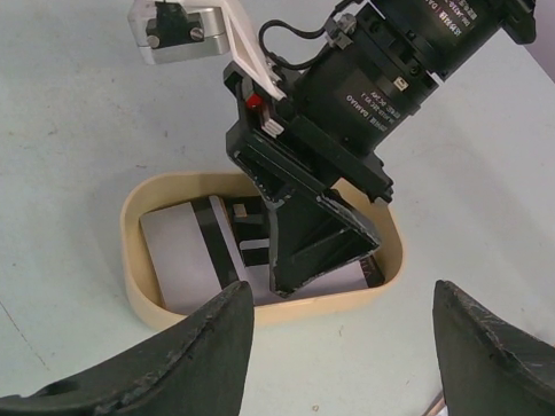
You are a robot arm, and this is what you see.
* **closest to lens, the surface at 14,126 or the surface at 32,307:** surface at 32,307
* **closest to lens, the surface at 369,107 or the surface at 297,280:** surface at 369,107
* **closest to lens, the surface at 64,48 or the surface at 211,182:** surface at 211,182
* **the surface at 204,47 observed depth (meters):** 0.233
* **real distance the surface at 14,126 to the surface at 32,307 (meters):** 0.135
